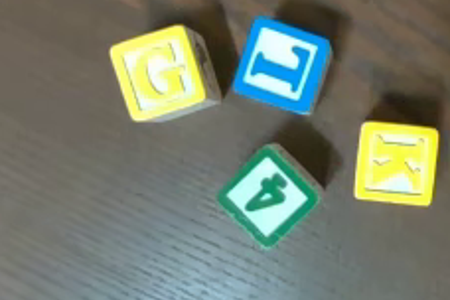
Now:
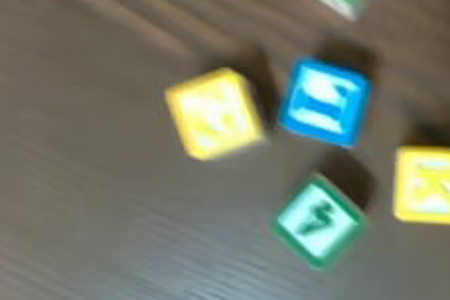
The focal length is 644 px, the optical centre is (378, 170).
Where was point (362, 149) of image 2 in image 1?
[322, 117]
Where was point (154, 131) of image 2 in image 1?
[96, 88]
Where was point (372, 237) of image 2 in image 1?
[327, 215]
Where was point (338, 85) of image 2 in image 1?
[297, 47]
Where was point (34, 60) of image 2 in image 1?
out of view
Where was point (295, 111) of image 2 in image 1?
[249, 74]
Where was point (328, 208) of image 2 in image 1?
[281, 182]
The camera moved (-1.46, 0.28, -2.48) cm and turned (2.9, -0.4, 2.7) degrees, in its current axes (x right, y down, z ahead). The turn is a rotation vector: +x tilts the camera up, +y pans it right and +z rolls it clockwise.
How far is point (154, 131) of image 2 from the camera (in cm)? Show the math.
Match in image 1: (96, 88)
Lens distortion: small
Corrected for the turn = (96, 88) rotated by (-2.9, 0.4, -2.7) degrees = (100, 134)
Shift in x = 100 - 154 = -54 px
Pixels from centre = 100 - 378 = -278 px
Depth = (focal length * move right - pixels from centre * move ahead) / shift = (644 * (-1.46) - (-278) * (-2.48)) / (-54) = (-940.24 - 689.44) / (-54) = -1629.68 / (-54) = 30.2 cm
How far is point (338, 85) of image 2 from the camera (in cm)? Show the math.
Match in image 1: (297, 47)
Lens distortion: small
Corrected for the turn = (297, 47) rotated by (-2.9, 0.4, -2.7) degrees = (297, 84)
Shift in x = 297 - 338 = -41 px
Pixels from centre = 297 - 378 = -81 px
Depth = (focal length * move right - pixels from centre * move ahead) / shift = (644 * (-1.46) - (-81) * (-2.48)) / (-41) = (-940.24 - 200.88) / (-41) = -1141.12 / (-41) = 27.8 cm
